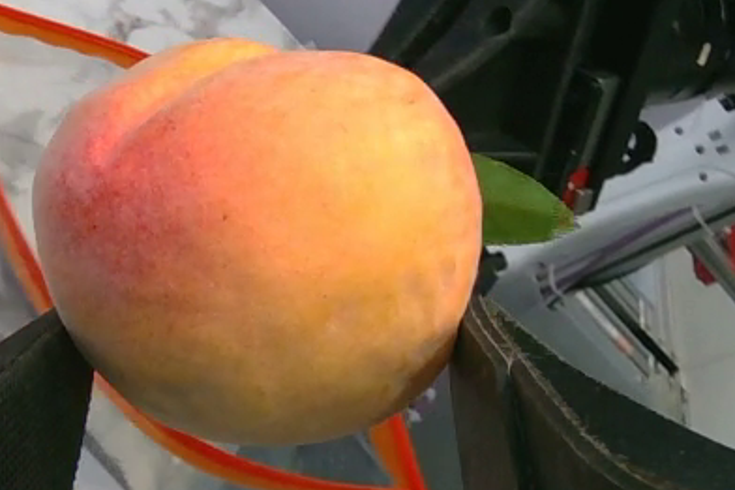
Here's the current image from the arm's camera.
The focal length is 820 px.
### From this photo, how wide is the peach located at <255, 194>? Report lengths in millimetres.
66 millimetres

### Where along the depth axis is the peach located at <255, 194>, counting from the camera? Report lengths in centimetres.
10.9 centimetres

